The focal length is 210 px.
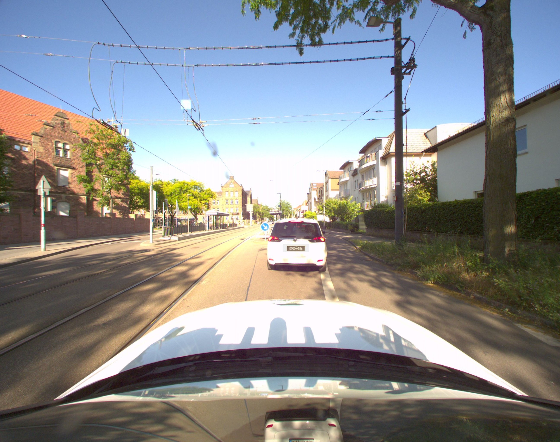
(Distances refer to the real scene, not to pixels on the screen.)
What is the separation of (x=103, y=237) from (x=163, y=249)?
50.9 ft

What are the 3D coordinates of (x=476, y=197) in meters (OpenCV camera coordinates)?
(15.28, -1.75, 16.62)

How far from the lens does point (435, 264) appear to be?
535cm

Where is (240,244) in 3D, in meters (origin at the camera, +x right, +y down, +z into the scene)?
(-2.87, 1.64, 13.95)

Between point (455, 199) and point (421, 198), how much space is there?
6808 mm

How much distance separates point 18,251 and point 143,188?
49593mm

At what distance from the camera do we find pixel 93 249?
13.0 metres

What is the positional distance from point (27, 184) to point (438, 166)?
4812 cm

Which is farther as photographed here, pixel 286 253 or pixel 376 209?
pixel 376 209

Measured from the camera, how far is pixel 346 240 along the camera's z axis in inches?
645

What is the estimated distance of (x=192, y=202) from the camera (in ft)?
167

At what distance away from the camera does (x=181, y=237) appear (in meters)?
18.3

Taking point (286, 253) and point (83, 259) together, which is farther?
point (83, 259)

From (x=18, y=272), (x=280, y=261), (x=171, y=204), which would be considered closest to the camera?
(x=280, y=261)

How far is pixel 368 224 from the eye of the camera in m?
18.6

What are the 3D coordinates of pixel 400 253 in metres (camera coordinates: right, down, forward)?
(4.16, 1.19, 7.52)

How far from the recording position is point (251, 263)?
7590 mm

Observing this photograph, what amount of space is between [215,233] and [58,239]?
14.1 metres

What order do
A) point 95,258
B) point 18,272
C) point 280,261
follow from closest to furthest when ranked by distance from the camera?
point 280,261 < point 18,272 < point 95,258

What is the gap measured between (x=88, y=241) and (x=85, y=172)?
67.7 ft

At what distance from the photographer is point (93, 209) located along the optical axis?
34062 millimetres

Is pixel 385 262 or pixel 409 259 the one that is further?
pixel 385 262

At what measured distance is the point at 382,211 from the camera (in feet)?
52.8
